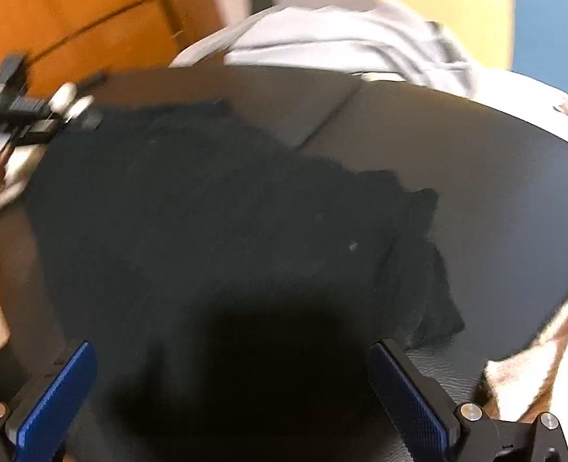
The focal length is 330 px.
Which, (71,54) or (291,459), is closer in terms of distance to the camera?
(291,459)

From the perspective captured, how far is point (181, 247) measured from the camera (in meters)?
0.26

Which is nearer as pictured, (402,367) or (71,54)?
(402,367)

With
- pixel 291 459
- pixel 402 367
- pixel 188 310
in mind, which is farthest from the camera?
pixel 188 310

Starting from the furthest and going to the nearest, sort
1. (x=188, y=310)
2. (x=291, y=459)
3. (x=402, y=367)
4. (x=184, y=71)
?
(x=184, y=71), (x=188, y=310), (x=291, y=459), (x=402, y=367)

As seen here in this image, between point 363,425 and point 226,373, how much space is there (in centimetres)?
9.4

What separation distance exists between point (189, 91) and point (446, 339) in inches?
21.36

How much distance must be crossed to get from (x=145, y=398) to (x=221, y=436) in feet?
0.20

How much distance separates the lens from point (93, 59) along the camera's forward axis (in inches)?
35.37

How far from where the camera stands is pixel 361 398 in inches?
6.82

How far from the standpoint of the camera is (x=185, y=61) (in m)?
0.77

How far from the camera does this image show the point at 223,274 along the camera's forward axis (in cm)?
23.8

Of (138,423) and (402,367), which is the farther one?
(138,423)

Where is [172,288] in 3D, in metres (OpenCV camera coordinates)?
(-0.086, 0.045, 0.237)

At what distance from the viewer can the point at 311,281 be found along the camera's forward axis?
0.732 ft

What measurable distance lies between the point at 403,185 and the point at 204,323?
21.2 centimetres

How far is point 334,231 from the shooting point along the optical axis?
241mm

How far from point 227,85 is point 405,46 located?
45.9cm

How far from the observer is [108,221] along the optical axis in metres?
0.30

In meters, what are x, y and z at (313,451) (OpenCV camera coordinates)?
(0.023, 0.128, 0.157)

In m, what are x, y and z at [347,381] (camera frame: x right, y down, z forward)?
(0.042, 0.091, 0.180)

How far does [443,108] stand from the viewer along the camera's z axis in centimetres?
36.7

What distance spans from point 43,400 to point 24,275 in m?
0.33
